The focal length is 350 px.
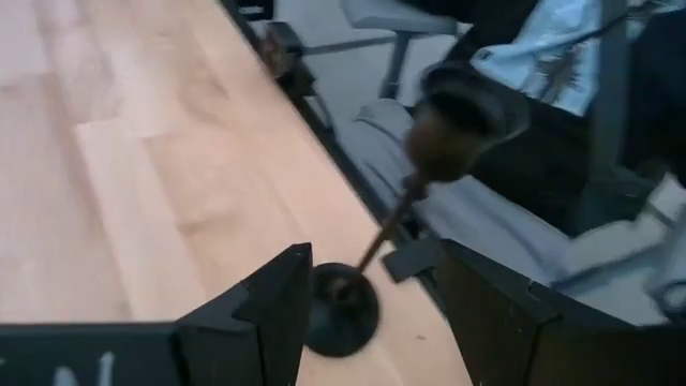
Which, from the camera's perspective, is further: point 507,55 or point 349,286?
point 507,55

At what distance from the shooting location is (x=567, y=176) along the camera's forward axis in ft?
1.775

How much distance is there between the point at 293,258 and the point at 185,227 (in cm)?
21.9

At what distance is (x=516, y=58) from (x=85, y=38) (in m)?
0.575

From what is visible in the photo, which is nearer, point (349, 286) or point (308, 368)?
point (308, 368)

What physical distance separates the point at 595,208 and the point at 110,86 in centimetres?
70.2

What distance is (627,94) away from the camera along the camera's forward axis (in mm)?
499

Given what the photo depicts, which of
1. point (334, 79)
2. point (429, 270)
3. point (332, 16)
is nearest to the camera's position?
point (429, 270)

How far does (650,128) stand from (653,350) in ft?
2.103

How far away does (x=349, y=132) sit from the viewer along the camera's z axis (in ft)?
2.059

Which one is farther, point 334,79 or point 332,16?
point 332,16

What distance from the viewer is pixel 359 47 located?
6.630 ft

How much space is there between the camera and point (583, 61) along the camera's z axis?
0.508 metres

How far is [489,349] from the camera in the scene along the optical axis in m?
0.075

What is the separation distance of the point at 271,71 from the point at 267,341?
1.227 feet

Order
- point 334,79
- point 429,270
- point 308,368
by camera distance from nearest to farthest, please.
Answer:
point 308,368 → point 429,270 → point 334,79

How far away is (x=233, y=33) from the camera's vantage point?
436 millimetres

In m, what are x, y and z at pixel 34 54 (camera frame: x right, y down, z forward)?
(-0.313, -0.143, 0.346)

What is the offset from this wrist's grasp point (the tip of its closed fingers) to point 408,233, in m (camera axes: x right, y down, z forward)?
(0.048, 0.015, 0.209)

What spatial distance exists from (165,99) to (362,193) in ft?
0.725

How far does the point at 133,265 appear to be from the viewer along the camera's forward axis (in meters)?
0.251

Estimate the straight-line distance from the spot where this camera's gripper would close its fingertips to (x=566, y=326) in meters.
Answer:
0.059

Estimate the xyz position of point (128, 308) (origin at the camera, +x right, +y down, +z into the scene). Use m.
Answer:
(-0.148, 0.076, 0.234)

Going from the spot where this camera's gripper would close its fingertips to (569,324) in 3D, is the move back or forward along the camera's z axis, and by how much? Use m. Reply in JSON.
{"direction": "back", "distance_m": 0.052}

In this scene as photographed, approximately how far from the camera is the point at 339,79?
1811 mm

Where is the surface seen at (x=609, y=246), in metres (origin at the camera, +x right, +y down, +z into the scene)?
(0.480, 0.091, 0.625)

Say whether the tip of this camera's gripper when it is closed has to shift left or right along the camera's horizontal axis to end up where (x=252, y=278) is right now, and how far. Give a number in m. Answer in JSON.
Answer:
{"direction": "left", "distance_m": 0.031}
